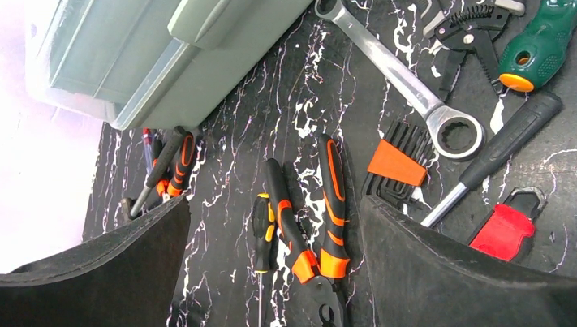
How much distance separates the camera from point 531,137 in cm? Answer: 24.7
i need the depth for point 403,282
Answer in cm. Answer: 9.8
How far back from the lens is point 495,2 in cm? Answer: 26.3
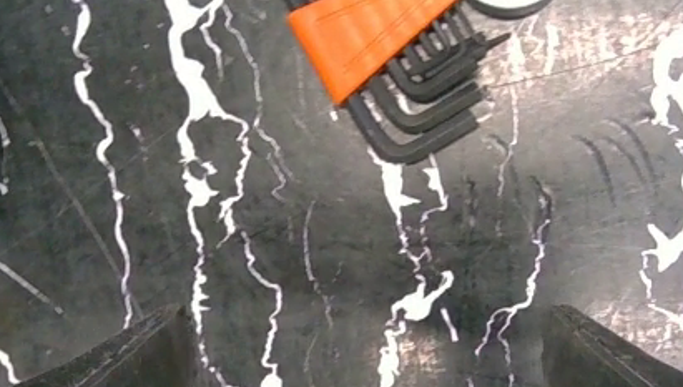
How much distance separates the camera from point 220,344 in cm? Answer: 24.6
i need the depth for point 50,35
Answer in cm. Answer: 24.9
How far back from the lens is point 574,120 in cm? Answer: 21.9
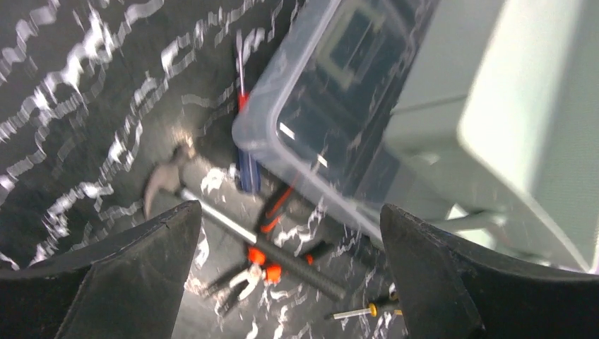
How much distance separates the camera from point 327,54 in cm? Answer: 37.7
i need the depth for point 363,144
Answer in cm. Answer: 41.2
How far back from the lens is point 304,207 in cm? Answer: 37.1
